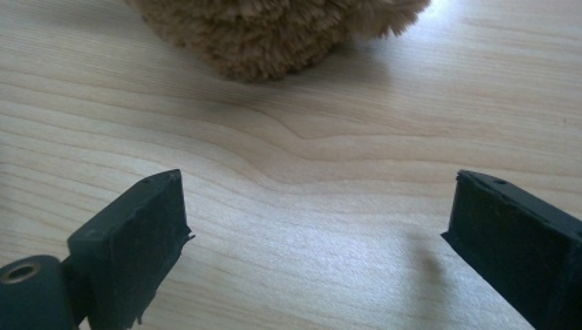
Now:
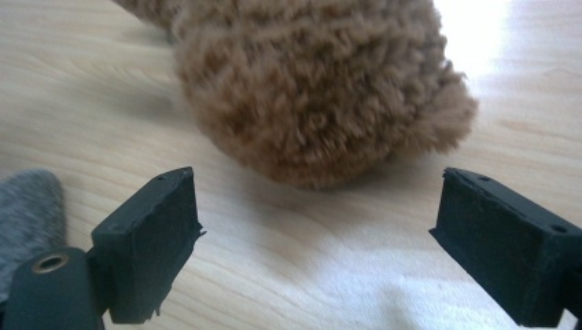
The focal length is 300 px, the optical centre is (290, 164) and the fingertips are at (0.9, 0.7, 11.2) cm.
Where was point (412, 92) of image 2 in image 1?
out of view
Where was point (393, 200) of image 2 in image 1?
[348, 91]
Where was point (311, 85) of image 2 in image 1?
out of view
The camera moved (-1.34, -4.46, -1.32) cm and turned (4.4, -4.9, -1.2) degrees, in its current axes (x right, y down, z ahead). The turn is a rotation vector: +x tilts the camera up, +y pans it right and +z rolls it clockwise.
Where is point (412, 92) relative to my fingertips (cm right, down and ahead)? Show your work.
Same point in image 1: out of view, so can't triangulate
Depth by eye ≈ 12.7 cm
Right of the camera = (x − centre x) × depth / focal length = (412 − 290) × 12.7 / 300 = 5.2 cm
Down from the camera = (y − centre y) × depth / focal length = (92 − 164) × 12.7 / 300 = -3.0 cm
Offset = (right, down, depth) − fingertips = (5.2, -3.0, 12.7) − (0.9, 0.7, 11.2) = (4.3, -3.7, 1.5) cm
Is that point where the fingertips would close? no
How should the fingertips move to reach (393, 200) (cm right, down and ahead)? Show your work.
Same point in image 1: (348, 91)
Lens distortion: small
Corrected for the turn = (348, 91) rotated by (-4.4, 4.9, 1.2) degrees = (375, 115)
Shift in y = 115 − 200 = -85 px
Pixels from centre = 115 − 164 = -49 px
Depth = (focal length × move down − pixels from centre × move ahead) / shift = (300 × (-4.46) − (-49) × (-1.32)) / (-85) = (-1338 − 64.68) / (-85) = -1402.68 / (-85) = 16.5 cm
Right of the camera = (x − centre x) × depth / focal length = (393 − 290) × 16.5 / 300 = 5.7 cm
Down from the camera = (y − centre y) × depth / focal length = (200 − 164) × 16.5 / 300 = 2.0 cm
Offset = (right, down, depth) − fingertips = (5.7, 2.0, 16.5) − (0.9, 0.7, 11.2) = (4.8, 1.3, 5.3) cm
Is that point where the fingertips would close? no
